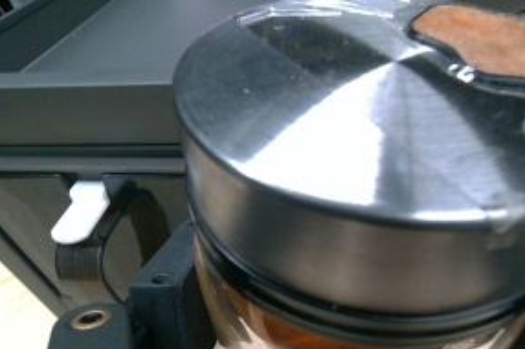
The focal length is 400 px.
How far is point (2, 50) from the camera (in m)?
0.175
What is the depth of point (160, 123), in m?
0.104
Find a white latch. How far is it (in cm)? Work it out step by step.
Position in the image: (83, 210)
Endpoints: (68, 244), (97, 180)
Span in the image = sqrt((97 - 68)^2 + (244 - 180)^2) = 70 px
Actual span: about 1.9 cm
Distance = focal length * actual span / span in the image = 400 * 1.9 / 70 = 10.9 cm
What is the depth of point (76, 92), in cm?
10.7
